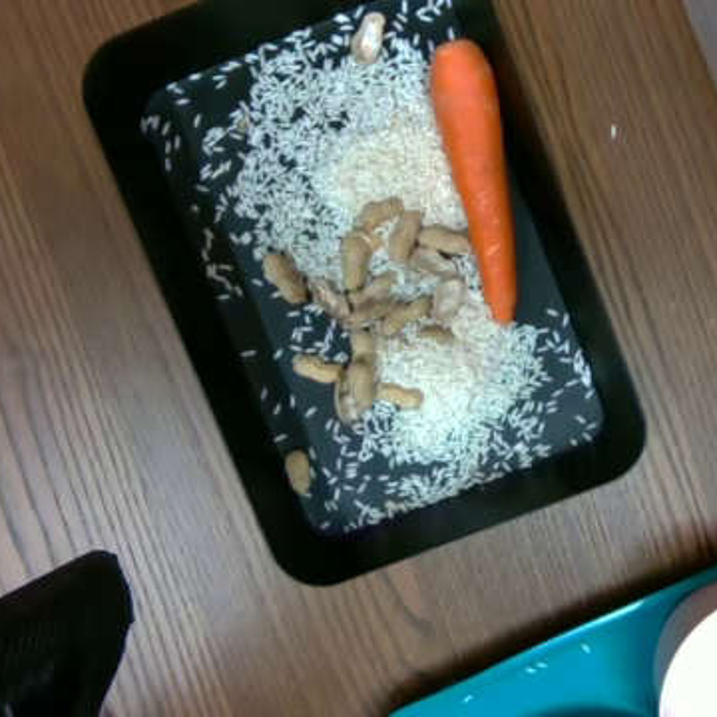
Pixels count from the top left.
Input: Would a 10 inches advance of the TCP along its approach vector fall short of the teal tray at <584, 676>?
A) No
B) Yes
Output: A)
Input: Would you say the teal tray at <584, 676> is left or right of the gripper?
A) left
B) right
Output: B)
